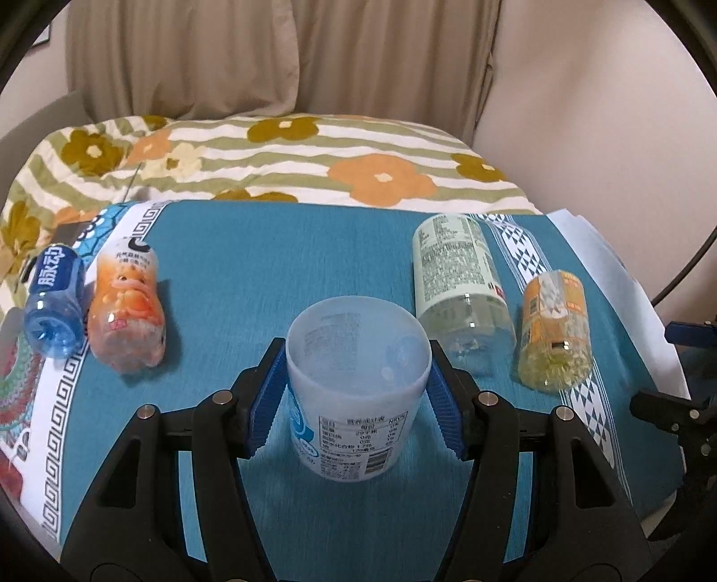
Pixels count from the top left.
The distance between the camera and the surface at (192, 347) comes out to 0.165 m.
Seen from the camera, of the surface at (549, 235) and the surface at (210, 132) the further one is the surface at (210, 132).
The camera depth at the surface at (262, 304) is 0.198 m.
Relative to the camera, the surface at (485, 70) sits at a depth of 0.927 m.
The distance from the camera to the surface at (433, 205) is 0.647 m.
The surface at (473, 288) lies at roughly 0.148 m from the camera.
